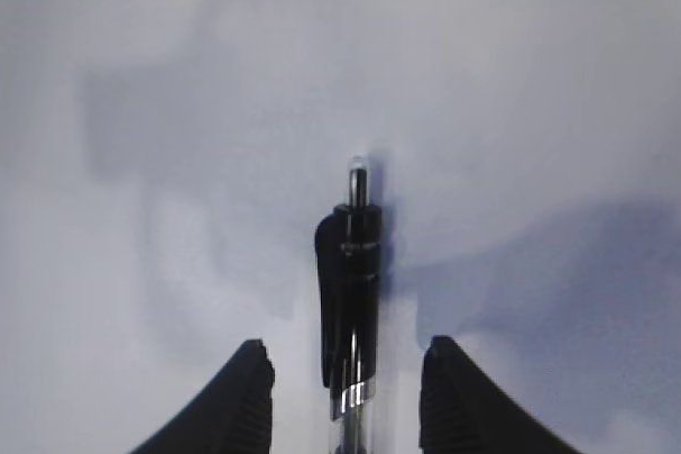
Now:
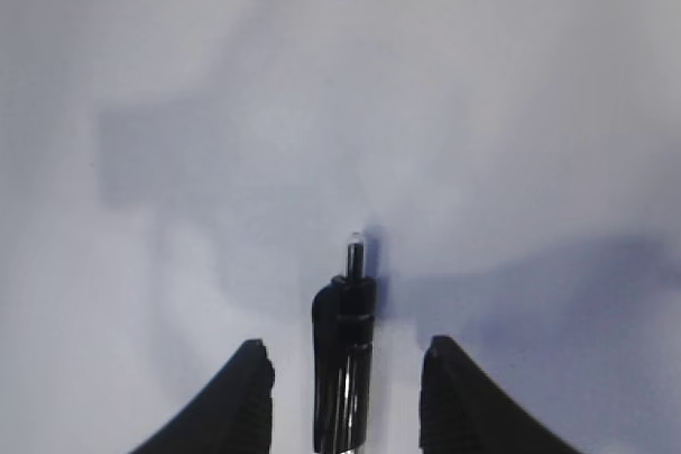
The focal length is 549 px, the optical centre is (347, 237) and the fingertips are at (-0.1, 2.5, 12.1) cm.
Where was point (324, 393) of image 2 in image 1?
[331, 327]
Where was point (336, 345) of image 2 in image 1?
[341, 277]
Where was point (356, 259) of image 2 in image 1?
[359, 185]
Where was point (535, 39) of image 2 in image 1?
out of view
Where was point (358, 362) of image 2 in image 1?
[365, 295]
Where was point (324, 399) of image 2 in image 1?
[332, 333]
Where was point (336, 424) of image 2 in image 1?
[344, 358]
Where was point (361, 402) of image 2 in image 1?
[370, 335]
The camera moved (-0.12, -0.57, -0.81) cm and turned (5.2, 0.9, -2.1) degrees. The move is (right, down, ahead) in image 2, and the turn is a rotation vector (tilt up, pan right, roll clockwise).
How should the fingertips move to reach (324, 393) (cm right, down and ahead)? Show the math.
Match in image 1: (331, 327)
Lens distortion: small
With the camera's turn undone = (331, 327) rotated by (-5.2, -0.9, 2.1) degrees = (318, 378)
Shift in y = 378 - 393 = -15 px
Pixels from centre = 378 - 237 = 141 px
Depth = (focal length · move down - pixels from centre · move ahead) / shift = (549 · (-0.57) - 141 · (-0.81)) / (-15) = (-312.93 - (-114.21)) / (-15) = -198.72 / (-15) = 13.2 cm
Right of the camera = (x - centre x) · depth / focal length = (324 - 347) · 13.2 / 549 = -0.6 cm
Down from the camera = (y - centre y) · depth / focal length = (393 - 237) · 13.2 / 549 = 3.8 cm
Offset = (right, down, depth) - fingertips = (-0.6, 3.8, 13.2) - (-0.1, 2.5, 12.1) = (-0.5, 1.3, 1.1) cm
Between the fingers? maybe
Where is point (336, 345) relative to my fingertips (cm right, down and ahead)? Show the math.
Match in image 1: (341, 277)
Lens distortion: small
With the camera's turn undone = (341, 277) rotated by (-5.2, -0.9, 2.1) degrees = (330, 327)
Shift in y = 327 - 345 = -18 px
Pixels from centre = 327 - 237 = 90 px
Depth = (focal length · move down - pixels from centre · move ahead) / shift = (549 · (-0.57) - 90 · (-0.81)) / (-18) = (-312.93 - (-72.9)) / (-18) = -240.03 / (-18) = 13.3 cm
Right of the camera = (x - centre x) · depth / focal length = (336 - 347) · 13.3 / 549 = -0.3 cm
Down from the camera = (y - centre y) · depth / focal length = (345 - 237) · 13.3 / 549 = 2.6 cm
Offset = (right, down, depth) - fingertips = (-0.3, 2.6, 13.3) - (-0.1, 2.5, 12.1) = (-0.2, 0.1, 1.2) cm
Between the fingers? maybe
